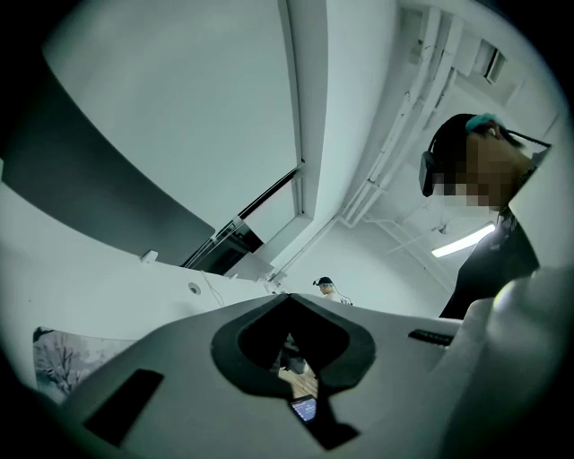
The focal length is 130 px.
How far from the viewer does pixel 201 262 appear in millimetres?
955

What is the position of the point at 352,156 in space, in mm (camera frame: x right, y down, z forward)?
(698, -787, 1257)

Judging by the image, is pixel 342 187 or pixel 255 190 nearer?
pixel 255 190

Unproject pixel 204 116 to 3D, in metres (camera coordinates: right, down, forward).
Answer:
(-0.293, -0.401, 0.351)

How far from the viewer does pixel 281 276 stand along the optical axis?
194.2cm

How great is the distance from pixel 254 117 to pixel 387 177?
1.771 metres

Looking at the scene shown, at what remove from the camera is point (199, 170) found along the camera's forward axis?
1.585 feet

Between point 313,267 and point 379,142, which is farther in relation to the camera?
point 313,267

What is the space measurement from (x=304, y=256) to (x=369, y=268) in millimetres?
1500

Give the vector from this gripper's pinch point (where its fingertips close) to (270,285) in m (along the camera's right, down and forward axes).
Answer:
(-0.235, 0.699, 1.649)

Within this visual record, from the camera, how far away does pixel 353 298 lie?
2.544m

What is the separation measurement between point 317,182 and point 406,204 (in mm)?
2443

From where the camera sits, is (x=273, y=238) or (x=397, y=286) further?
(x=397, y=286)

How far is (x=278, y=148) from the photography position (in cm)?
71.6

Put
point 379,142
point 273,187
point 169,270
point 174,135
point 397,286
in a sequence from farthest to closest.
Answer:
point 397,286, point 379,142, point 273,187, point 169,270, point 174,135

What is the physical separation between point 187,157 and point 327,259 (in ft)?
9.701

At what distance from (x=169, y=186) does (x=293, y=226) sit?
1.410 m

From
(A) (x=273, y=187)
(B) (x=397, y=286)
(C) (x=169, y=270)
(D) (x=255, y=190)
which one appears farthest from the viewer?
(B) (x=397, y=286)

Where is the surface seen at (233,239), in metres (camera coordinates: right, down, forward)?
(-0.484, 0.086, 1.178)

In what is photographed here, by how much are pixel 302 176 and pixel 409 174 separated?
2.118 metres

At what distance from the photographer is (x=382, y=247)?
9.340 ft

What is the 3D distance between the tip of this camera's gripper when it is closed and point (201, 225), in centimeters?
47.6

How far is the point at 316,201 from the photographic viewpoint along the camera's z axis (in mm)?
1327

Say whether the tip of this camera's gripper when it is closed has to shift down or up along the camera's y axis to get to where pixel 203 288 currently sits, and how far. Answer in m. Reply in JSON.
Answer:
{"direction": "down", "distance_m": 0.222}

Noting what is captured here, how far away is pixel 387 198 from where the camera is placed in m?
2.503

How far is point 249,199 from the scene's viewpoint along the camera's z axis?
844 millimetres

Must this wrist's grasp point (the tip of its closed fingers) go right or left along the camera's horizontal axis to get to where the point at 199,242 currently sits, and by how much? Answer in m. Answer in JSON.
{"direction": "left", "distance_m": 0.364}
